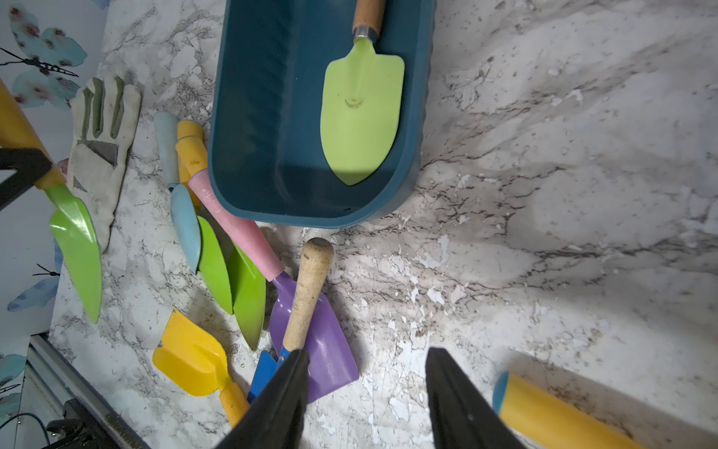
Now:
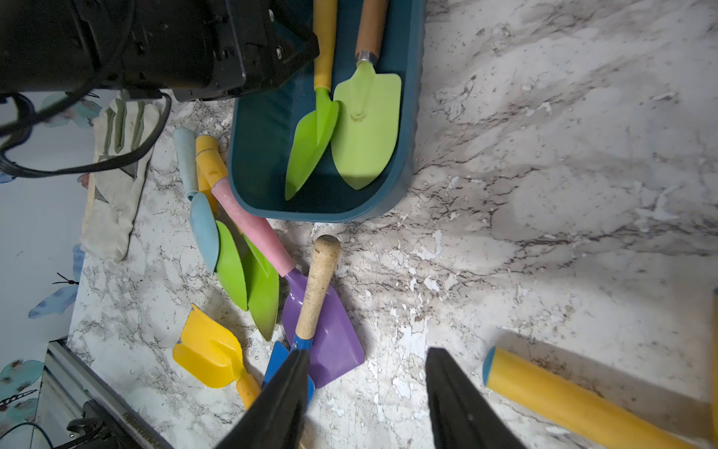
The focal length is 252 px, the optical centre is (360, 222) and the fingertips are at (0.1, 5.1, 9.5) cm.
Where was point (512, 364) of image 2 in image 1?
[526, 393]
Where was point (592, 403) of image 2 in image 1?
[618, 443]
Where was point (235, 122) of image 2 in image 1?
[215, 108]
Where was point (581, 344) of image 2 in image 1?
[608, 374]
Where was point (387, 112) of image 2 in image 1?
[388, 98]
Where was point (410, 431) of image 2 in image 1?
out of view
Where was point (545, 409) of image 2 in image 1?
[563, 447]
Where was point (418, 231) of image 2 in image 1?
[422, 235]
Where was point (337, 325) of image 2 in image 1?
[329, 336]
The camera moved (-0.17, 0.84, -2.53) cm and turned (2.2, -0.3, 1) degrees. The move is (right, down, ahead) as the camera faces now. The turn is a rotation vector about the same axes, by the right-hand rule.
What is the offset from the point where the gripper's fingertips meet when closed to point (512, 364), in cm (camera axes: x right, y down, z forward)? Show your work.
Match in image 1: (526, 393)
Lens distortion: small
With the camera's turn undone = (526, 393) rotated by (-2.2, 0.3, -1) degrees = (536, 405)
Disparity in y = 405 - 364 = 41 px
Pixels from centre = 405 - 222 = 183 px
Depth = (focal length · move down - pixels from centre · move ahead) / disparity = (252 · 0.84 - 183 · (-2.53)) / 41 = (211.68 - (-462.99)) / 41 = 674.67 / 41 = 16.5 cm
Right of the camera ≈ 10.0 cm
Down from the camera ≈ 8.6 cm
From the fingertips = (right, down, depth) - fingertips = (10.0, 8.6, 16.5) - (0.1, 5.1, 9.5) = (9.9, 3.5, 7.0) cm
Between the fingers? no
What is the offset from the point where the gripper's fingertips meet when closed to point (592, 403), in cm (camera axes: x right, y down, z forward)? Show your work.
Match in image 1: (618, 443)
Lens distortion: small
With the camera's turn undone = (618, 443) rotated by (-2.2, 0.3, -1) degrees = (634, 457)
Disparity in y = 457 - 403 = 54 px
Pixels from centre = 457 - 222 = 235 px
Depth = (focal length · move down - pixels from centre · move ahead) / disparity = (252 · 0.84 - 235 · (-2.53)) / 54 = (211.68 - (-594.55)) / 54 = 806.23 / 54 = 14.9 cm
Right of the camera ≈ 13.8 cm
Down from the camera ≈ 10.0 cm
From the fingertips = (right, down, depth) - fingertips = (13.8, 10.0, 14.9) - (0.1, 5.1, 9.5) = (13.7, 4.9, 5.4) cm
Between the fingers? no
